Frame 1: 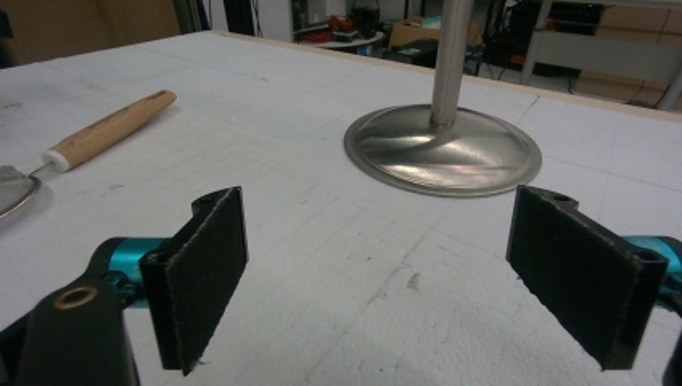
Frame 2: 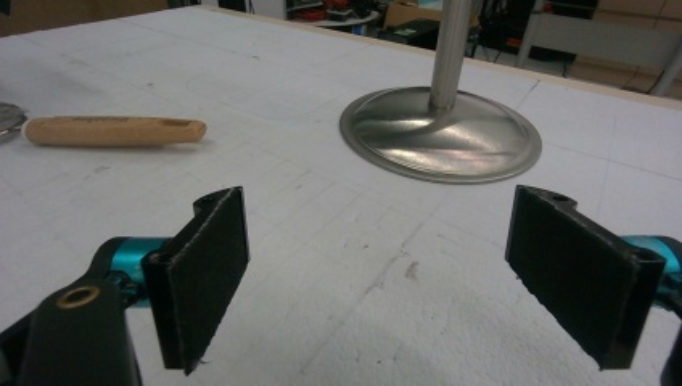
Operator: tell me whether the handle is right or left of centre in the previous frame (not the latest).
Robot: left
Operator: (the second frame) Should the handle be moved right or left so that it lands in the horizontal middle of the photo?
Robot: right
